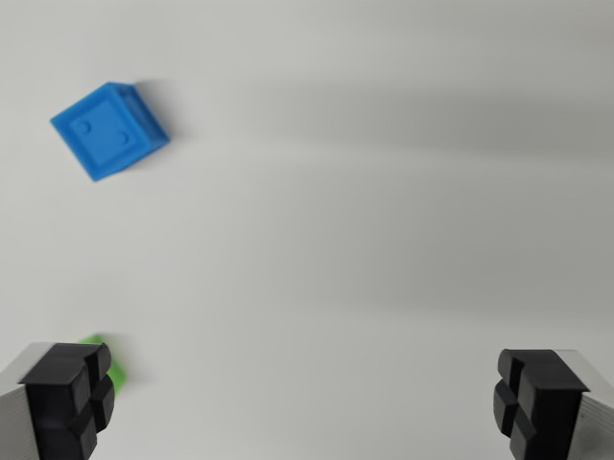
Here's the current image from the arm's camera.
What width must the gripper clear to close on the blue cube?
6.6 centimeters
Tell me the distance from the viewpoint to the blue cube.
35.9 centimeters
